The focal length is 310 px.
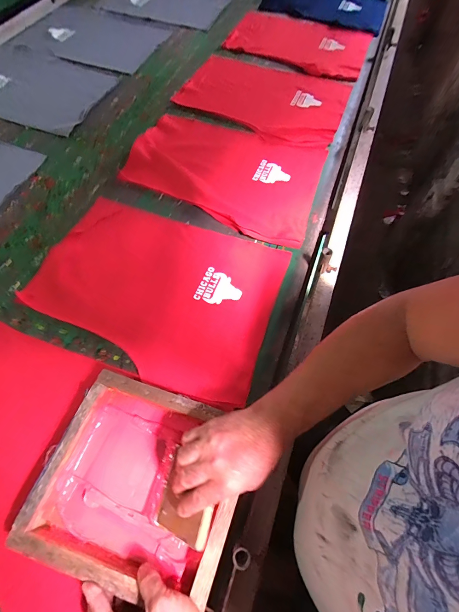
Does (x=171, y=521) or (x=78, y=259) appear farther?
(x=78, y=259)

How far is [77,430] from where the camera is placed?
0.441 metres

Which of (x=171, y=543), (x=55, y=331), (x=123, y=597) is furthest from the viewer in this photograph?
(x=55, y=331)

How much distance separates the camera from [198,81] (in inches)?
37.94

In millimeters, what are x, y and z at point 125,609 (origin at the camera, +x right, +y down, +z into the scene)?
(-122, 358, 352)

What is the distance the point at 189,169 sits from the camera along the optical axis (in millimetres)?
745

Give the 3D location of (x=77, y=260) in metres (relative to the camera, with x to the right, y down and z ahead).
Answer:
(-0.301, -0.089, 0.602)

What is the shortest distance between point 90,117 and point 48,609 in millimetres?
1060

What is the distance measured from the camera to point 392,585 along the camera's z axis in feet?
0.822

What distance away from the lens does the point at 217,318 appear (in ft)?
1.907

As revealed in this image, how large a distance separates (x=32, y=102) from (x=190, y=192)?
62.7cm

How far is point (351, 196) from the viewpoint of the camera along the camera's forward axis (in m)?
0.768

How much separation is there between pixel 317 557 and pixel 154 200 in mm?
706

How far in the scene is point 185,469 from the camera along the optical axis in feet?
1.238

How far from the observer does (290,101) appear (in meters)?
0.913

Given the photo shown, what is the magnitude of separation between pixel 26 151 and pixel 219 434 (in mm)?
845

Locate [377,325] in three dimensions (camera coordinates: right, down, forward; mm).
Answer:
(193, 25, 404)

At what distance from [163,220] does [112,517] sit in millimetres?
559

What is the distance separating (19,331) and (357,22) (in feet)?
5.142

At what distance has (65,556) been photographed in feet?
1.218

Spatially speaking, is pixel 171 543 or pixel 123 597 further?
pixel 171 543

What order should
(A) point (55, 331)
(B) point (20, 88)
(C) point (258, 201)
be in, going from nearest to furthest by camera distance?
(A) point (55, 331)
(C) point (258, 201)
(B) point (20, 88)

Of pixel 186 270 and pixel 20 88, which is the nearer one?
pixel 186 270
